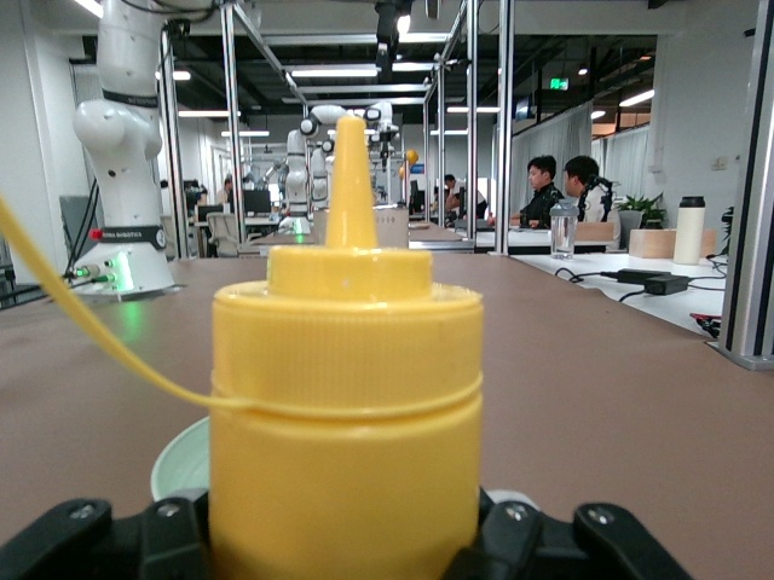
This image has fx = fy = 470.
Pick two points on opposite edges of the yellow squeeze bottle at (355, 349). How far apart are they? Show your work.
Real size ≈ 5.5 cm
Edges: (214, 347), (480, 351)
Apparent size = √((480 - 214)² + (351 - 347)²) = 266 px
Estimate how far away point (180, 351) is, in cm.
60.8
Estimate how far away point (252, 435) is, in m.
0.088
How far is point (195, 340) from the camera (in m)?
0.659
